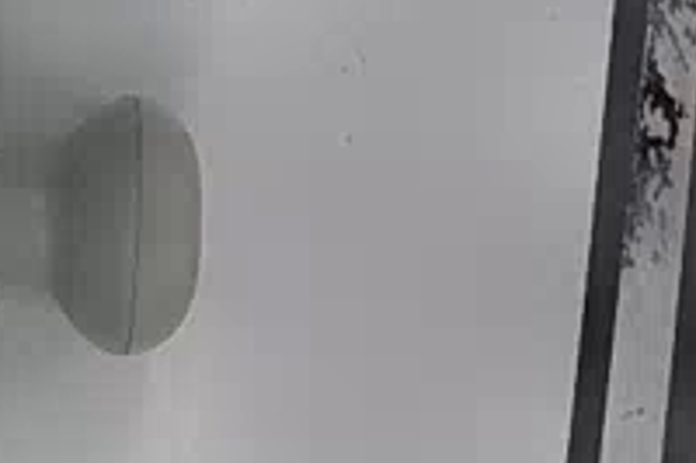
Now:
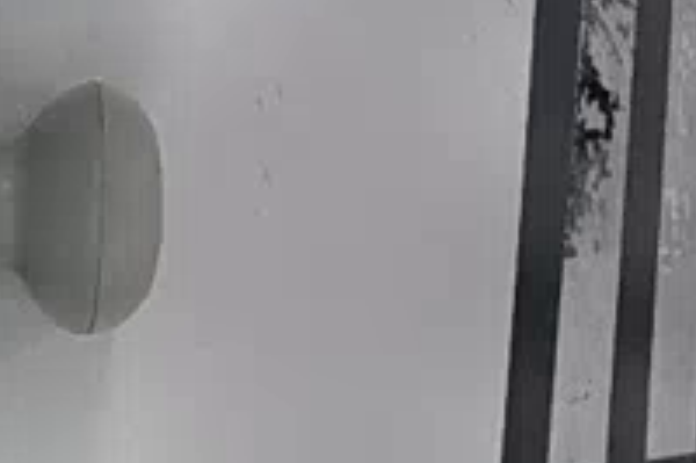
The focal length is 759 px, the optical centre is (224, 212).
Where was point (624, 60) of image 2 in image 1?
[691, 67]
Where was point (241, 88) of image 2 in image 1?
[328, 56]
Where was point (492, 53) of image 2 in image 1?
[571, 37]
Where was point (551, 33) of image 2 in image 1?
[615, 36]
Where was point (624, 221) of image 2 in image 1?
[686, 232]
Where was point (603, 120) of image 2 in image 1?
[667, 127]
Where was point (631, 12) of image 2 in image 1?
out of view
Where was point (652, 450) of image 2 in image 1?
out of view
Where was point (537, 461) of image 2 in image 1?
out of view
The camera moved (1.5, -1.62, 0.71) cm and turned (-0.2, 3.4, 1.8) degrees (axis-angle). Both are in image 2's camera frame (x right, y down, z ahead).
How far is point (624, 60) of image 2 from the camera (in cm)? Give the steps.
In image 1: (691, 67)
Lens distortion: small
Without the rotation = (691, 67) rotated by (0.2, -3.4, -1.8) degrees = (627, 56)
Shift in y = 56 - 60 = -4 px, too small to triangulate
Depth by eye ~ 245.3 cm
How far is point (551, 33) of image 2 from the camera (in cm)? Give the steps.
In image 1: (615, 36)
Lens distortion: small
Without the rotation = (615, 36) rotated by (0.2, -3.4, -1.8) degrees = (554, 27)
Shift in y = 27 - 33 = -6 px, too small to triangulate
Depth by eye ~ 211.5 cm
